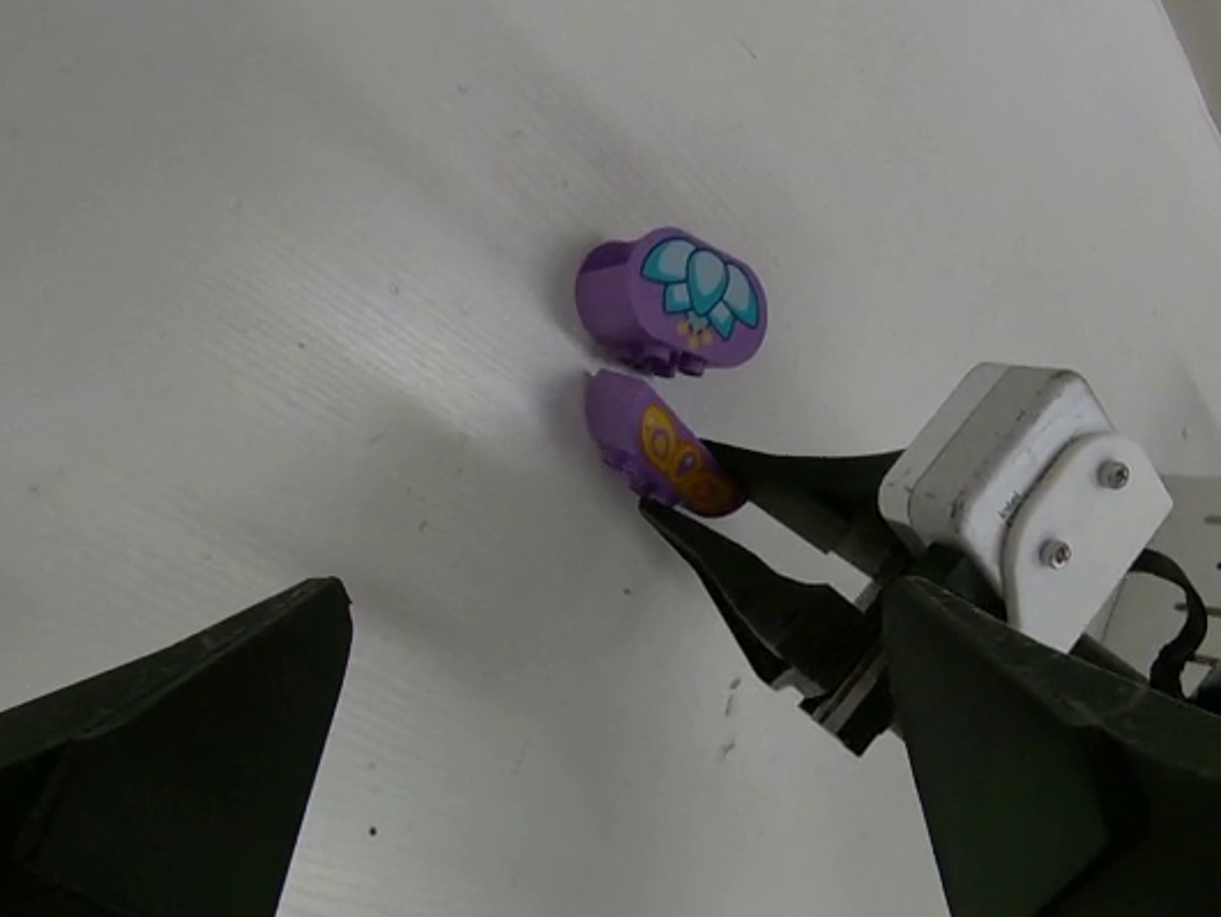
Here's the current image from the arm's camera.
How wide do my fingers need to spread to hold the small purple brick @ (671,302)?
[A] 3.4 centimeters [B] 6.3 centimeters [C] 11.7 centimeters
[B] 6.3 centimeters
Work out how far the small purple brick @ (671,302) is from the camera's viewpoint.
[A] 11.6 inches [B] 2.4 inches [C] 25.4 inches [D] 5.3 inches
[A] 11.6 inches
